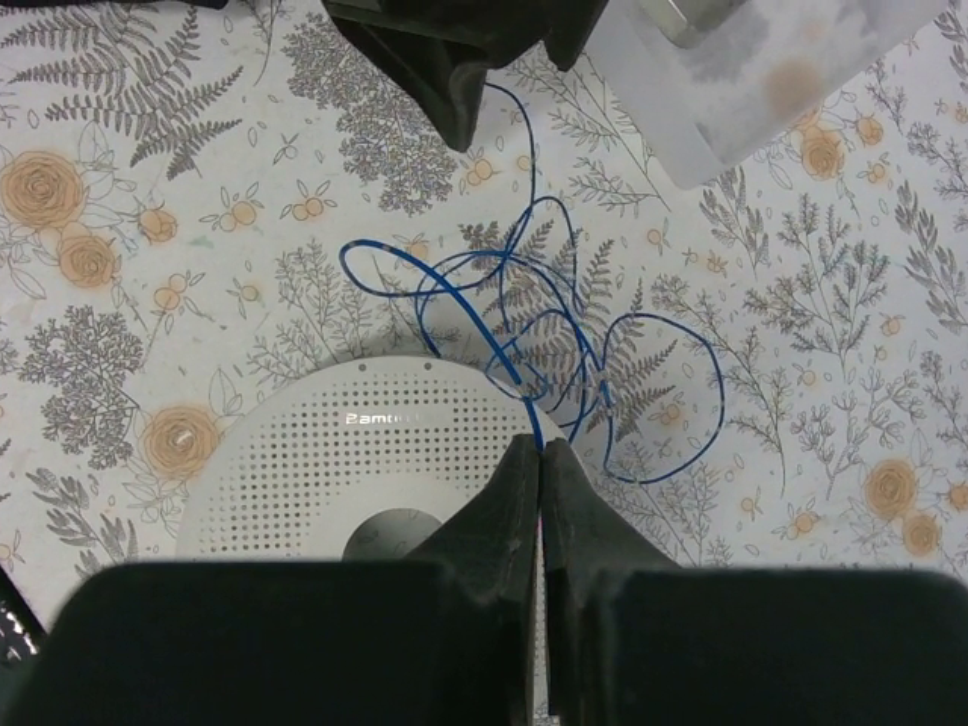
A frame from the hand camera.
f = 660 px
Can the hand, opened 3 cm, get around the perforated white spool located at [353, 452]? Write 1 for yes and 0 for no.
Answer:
0
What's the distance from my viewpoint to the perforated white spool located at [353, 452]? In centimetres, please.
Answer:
Roughly 30.4 cm.
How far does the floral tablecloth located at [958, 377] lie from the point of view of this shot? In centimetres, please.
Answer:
Close to 43.8 cm.
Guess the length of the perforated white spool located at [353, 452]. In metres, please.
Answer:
0.159 m.
